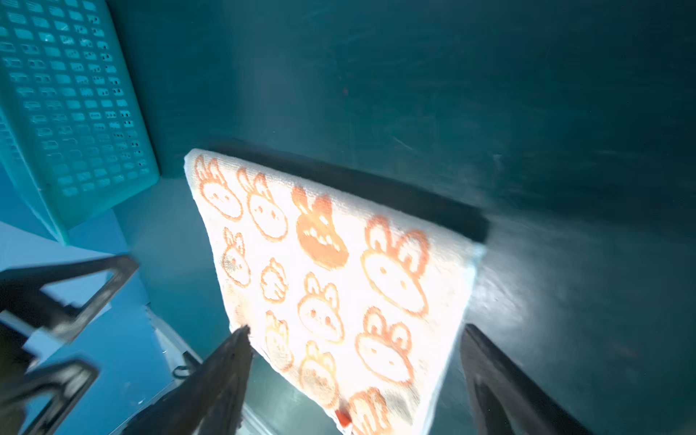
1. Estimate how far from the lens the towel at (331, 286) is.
18.1 centimeters
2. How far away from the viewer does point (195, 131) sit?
24.1 centimeters
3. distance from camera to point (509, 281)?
12.2 centimeters
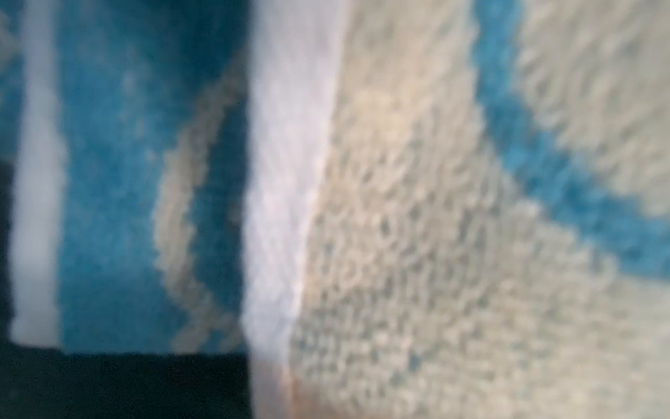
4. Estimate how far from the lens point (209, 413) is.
8.3 centimeters
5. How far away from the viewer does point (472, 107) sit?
5.1 centimeters
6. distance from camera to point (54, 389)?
7.2 centimeters
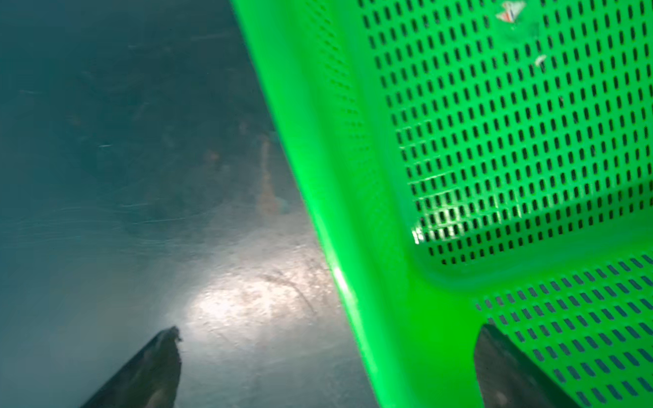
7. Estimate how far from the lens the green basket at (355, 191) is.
14.7 centimeters
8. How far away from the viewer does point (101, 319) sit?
26.8 centimeters
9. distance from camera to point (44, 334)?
27.4 centimeters
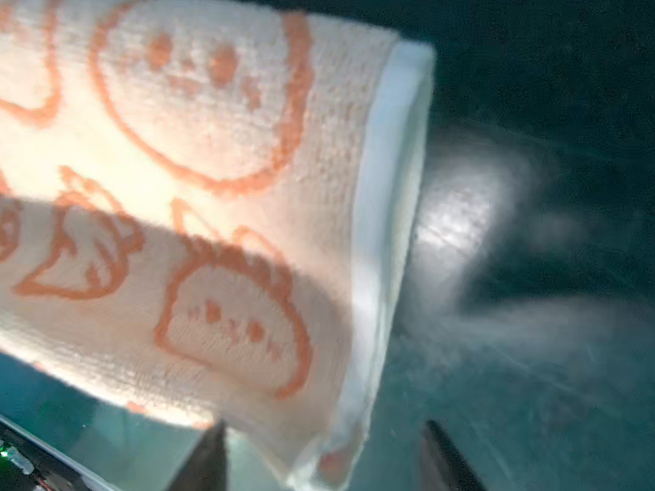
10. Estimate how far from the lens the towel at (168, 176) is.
9.2 centimeters
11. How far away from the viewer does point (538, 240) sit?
8.7 centimeters
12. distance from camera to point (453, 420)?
13.0 centimeters
